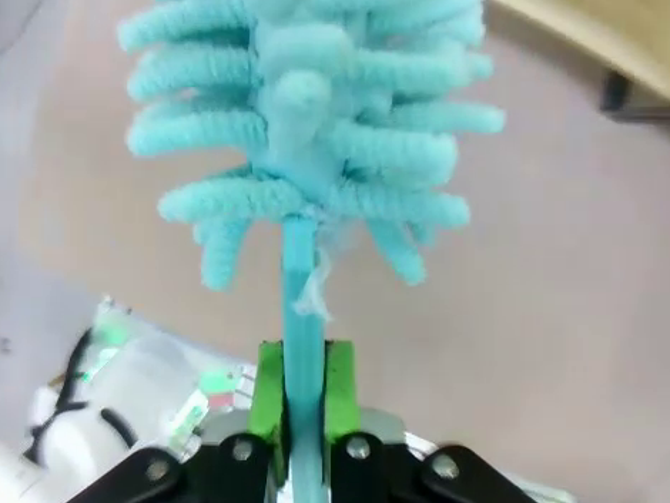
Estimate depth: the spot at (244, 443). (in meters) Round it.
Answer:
0.10 m
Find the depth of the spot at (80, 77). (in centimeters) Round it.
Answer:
50 cm
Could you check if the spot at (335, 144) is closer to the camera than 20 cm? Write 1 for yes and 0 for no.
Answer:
1
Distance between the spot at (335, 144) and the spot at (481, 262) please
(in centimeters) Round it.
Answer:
42 cm
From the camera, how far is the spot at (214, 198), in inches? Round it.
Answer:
4 in
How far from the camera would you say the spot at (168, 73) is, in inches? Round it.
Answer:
4 in
